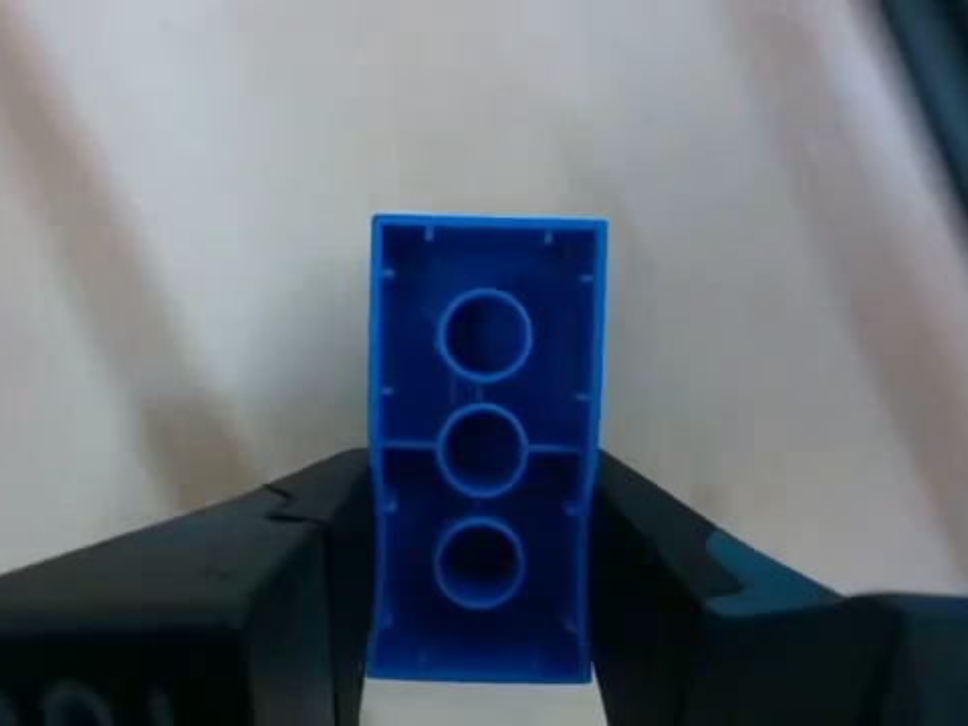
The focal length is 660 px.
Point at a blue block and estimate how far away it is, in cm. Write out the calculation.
Pixel: (487, 323)
Edge pixels: (477, 681), (489, 219)
Apparent span = √((489 − 477)² + (681 − 219)²) = 462 px
True span ≈ 5.8 cm
Depth = focal length × true span / apparent span = 660 × 5.8 / 462 = 8.3 cm
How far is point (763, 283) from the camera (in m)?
0.105
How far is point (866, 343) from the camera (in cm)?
10.5
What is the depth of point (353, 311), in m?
0.108
